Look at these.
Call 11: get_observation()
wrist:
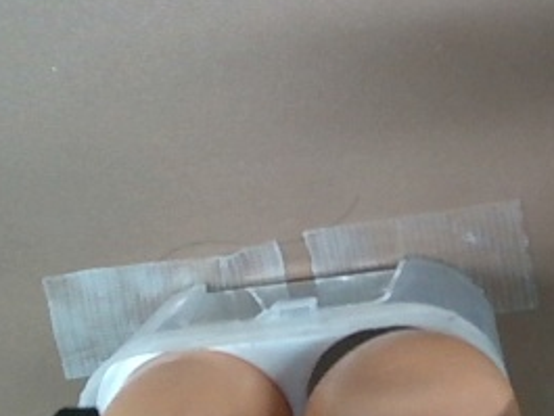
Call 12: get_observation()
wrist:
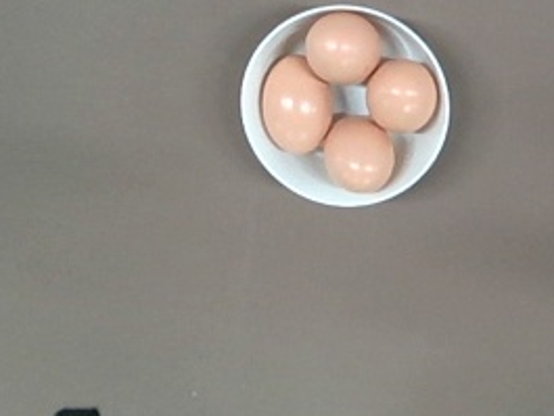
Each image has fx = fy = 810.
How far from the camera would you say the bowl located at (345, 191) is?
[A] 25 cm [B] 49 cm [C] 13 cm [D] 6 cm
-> [B]
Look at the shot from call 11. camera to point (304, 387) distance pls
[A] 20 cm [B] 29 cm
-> [A]
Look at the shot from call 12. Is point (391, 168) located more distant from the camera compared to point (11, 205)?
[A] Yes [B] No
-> [B]
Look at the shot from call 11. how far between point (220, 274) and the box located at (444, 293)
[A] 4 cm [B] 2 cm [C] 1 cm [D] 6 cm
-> [D]
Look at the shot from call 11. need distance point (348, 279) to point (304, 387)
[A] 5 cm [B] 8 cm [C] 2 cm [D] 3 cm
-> [D]
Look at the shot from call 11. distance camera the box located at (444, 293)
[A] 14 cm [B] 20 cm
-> [B]
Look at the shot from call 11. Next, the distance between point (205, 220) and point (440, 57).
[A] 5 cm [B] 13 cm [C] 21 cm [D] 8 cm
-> [D]
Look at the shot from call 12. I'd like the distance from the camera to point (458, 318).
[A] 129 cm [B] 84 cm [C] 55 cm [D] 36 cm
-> [C]
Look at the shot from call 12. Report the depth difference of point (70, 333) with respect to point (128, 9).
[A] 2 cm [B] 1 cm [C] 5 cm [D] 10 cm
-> [D]
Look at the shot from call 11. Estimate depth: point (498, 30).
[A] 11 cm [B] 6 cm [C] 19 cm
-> [C]
